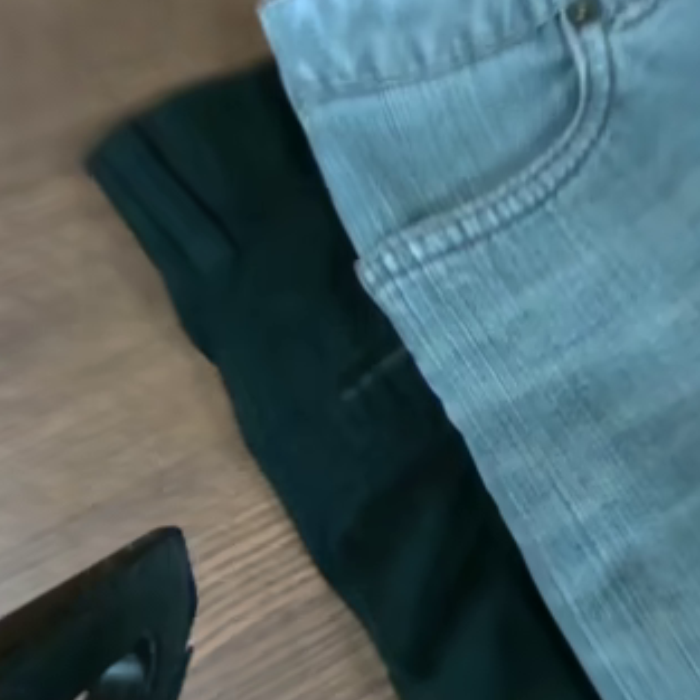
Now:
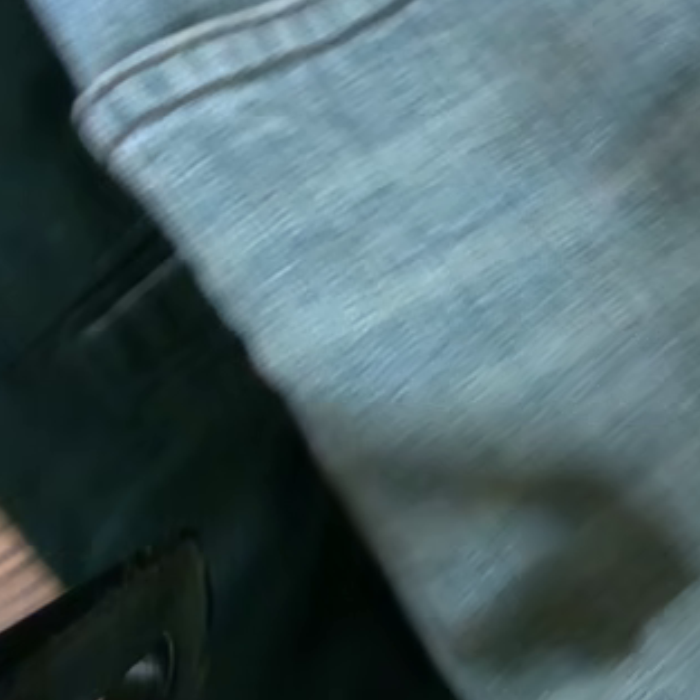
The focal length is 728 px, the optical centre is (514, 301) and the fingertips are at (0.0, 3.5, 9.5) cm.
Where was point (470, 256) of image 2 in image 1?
[578, 355]
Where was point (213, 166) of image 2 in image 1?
[429, 302]
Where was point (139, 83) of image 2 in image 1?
[392, 255]
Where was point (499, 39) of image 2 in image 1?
[597, 224]
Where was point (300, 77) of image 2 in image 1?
[483, 249]
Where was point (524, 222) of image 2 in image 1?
[611, 336]
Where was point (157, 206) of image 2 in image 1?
[397, 324]
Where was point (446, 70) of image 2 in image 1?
[565, 243]
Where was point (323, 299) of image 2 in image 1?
[489, 380]
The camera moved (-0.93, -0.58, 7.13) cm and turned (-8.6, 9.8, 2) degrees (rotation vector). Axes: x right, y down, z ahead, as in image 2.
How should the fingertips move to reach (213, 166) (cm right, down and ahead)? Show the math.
Same point in image 1: (429, 302)
Lens distortion: small
With the camera's turn undone = (429, 302) rotated by (8.6, -9.8, -2) degrees = (295, 195)
Shift in x = 295 − 213 = 82 px
Pixels from centre = 295 − 514 = -219 px
Depth = (focal length × move right − pixels from centre × move ahead) / shift = (728 × (-0.93) − (-219) × 7.13) / 82 = (-677.04 − (-1561.47)) / 82 = 884.43 / 82 = 10.8 cm
Right of the camera = (x − centre x) × depth / focal length = (213 − 514) × 10.8 / 728 = -4.5 cm
Down from the camera = (y − centre y) × depth / focal length = (166 − 301) × 10.8 / 728 = -2.0 cm
Offset = (right, down, depth) − fingertips = (-4.5, -2.0, 10.8) − (0.0, 3.5, 9.5) = (-4.5, -5.5, 1.3) cm
Would closing now pinch that exact spot? no
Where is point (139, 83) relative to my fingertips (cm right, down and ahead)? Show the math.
Same point in image 1: (392, 255)
Lens distortion: small
With the camera's turn undone = (392, 255) rotated by (8.6, -9.8, -2) degrees = (251, 145)
Shift in x = 251 − 139 = 112 px
Pixels from centre = 251 − 514 = -263 px
Depth = (focal length × move right − pixels from centre × move ahead) / shift = (728 × (-0.93) − (-263) × 7.13) / 112 = (-677.04 − (-1875.19)) / 112 = 1198.15 / 112 = 10.7 cm
Right of the camera = (x − centre x) × depth / focal length = (139 − 514) × 10.7 / 728 = -5.5 cm
Down from the camera = (y − centre y) × depth / focal length = (83 − 301) × 10.7 / 728 = -3.2 cm
Offset = (right, down, depth) − fingertips = (-5.5, -3.2, 10.7) − (0.0, 3.5, 9.5) = (-5.5, -6.7, 1.2) cm
Would closing now pinch that exact spot? no
